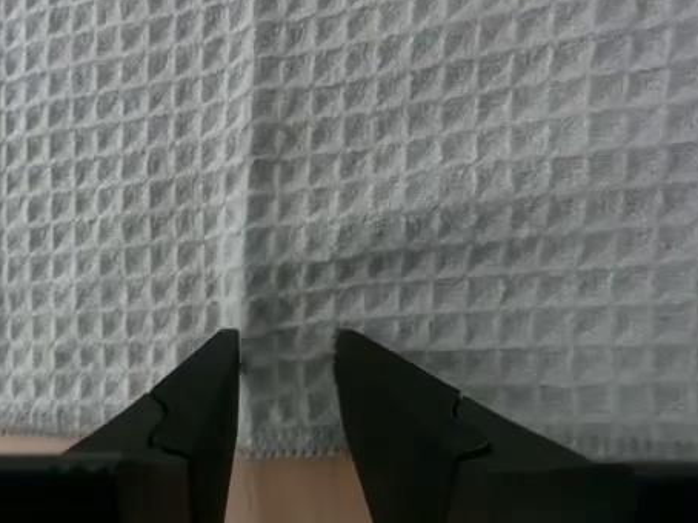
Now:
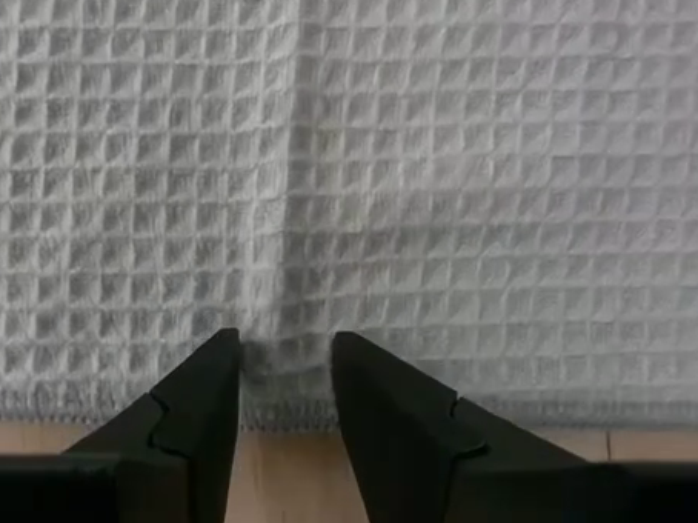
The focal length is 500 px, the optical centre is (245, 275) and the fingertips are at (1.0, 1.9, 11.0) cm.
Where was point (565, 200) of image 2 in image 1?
[572, 208]
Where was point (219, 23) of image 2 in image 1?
[185, 72]
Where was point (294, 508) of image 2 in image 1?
out of view
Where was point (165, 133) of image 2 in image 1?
[145, 181]
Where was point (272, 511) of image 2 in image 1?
out of view
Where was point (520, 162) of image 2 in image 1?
[510, 169]
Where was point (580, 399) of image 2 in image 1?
[600, 434]
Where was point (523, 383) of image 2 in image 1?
[525, 415]
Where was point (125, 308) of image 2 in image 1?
[123, 342]
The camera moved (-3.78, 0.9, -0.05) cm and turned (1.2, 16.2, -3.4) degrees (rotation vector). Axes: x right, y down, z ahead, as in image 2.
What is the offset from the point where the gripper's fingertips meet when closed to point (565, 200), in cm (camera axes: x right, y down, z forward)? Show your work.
Match in image 1: (572, 208)
Lens distortion: small
Corrected for the turn = (572, 208) rotated by (-1.2, -16.2, 3.4) degrees = (400, 240)
Disparity in x = 400 - 565 = -165 px
Pixels from centre = 400 - 245 = 155 px
Depth = (focal length · move right - pixels from centre · move ahead) / disparity = (500 · (-3.78) - 155 · (-0.05)) / (-165) = (-1890 - (-7.75)) / (-165) = -1882.25 / (-165) = 11.4 cm
Right of the camera = (x - centre x) · depth / focal length = (565 - 245) · 11.4 / 500 = 7.3 cm
Down from the camera = (y - centre y) · depth / focal length = (200 - 275) · 11.4 / 500 = -1.7 cm
From the fingertips = (right, down, depth) - fingertips = (7.3, -1.7, 11.4) - (1.0, 1.9, 11.0) = (6.3, -3.6, 0.4) cm
Between the fingers? no
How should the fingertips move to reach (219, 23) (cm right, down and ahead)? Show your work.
Match in image 1: (185, 72)
Lens distortion: small
Corrected for the turn = (185, 72) rotated by (-1.2, -16.2, 3.4) degrees = (47, 62)
Disparity in x = 47 - 219 = -172 px
Pixels from centre = 47 - 245 = -198 px
Depth = (focal length · move right - pixels from centre · move ahead) / disparity = (500 · (-3.78) - (-198) · (-0.05)) / (-172) = (-1890 - 9.9) / (-172) = -1899.9 / (-172) = 11.0 cm
Right of the camera = (x - centre x) · depth / focal length = (219 - 245) · 11.0 / 500 = -0.6 cm
Down from the camera = (y - centre y) · depth / focal length = (23 - 275) · 11.0 / 500 = -5.5 cm
From the fingertips = (right, down, depth) - fingertips = (-0.6, -5.5, 11.0) - (1.0, 1.9, 11.0) = (-1.6, -7.4, 0.0) cm
Between the fingers? no
